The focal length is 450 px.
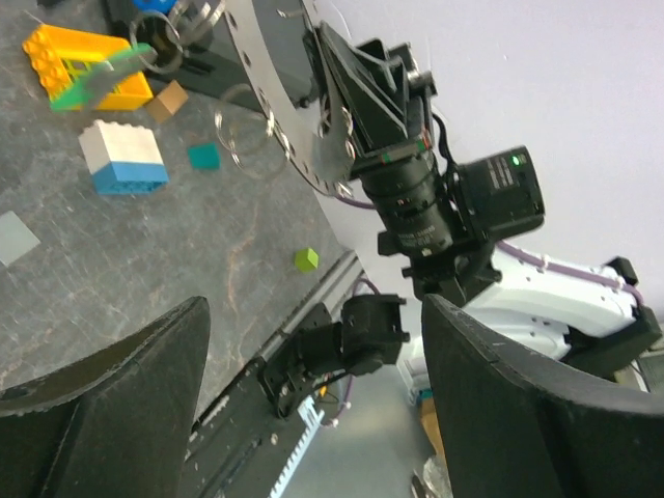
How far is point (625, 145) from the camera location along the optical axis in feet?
2.193

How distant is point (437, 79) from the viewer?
0.721 m

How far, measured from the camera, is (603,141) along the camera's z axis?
67.5 cm

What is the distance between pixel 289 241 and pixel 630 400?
62.2 cm

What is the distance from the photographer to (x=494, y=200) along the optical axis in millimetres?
343

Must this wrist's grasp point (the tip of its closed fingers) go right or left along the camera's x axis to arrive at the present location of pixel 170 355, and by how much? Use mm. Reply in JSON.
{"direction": "left", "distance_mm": 33}

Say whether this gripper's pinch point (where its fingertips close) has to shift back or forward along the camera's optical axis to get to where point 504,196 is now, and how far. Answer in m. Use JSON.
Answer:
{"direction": "forward", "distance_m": 0.190}

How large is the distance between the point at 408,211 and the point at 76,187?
0.291m

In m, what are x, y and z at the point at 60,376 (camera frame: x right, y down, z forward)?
(-0.053, 0.025, 0.085)

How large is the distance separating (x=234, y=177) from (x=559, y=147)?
49.4 cm

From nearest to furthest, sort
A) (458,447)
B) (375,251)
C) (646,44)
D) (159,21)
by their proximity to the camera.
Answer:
(458,447) < (159,21) < (646,44) < (375,251)

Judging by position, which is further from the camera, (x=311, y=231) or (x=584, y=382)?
(x=311, y=231)

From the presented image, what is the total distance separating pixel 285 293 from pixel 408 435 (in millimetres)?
382

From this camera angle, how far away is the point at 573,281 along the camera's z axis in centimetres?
44.8

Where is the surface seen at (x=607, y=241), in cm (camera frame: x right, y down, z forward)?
(43.7, -1.2, 71.9)

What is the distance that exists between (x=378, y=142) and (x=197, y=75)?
0.362 m

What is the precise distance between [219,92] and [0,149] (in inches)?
12.51

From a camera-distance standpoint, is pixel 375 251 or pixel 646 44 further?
pixel 375 251

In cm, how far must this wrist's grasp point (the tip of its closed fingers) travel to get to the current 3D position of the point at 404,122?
17.2

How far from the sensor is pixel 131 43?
18.22 inches

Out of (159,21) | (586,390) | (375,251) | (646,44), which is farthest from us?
(375,251)

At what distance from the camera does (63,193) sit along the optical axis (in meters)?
0.378

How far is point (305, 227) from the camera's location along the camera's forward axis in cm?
73.9

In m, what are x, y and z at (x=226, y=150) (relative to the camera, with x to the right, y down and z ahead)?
(-0.146, -0.135, 0.614)

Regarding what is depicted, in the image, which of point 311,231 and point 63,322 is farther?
point 311,231

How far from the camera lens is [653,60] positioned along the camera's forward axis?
0.624 metres

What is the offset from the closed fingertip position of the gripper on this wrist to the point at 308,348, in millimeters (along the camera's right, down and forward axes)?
(-24, 107, 423)
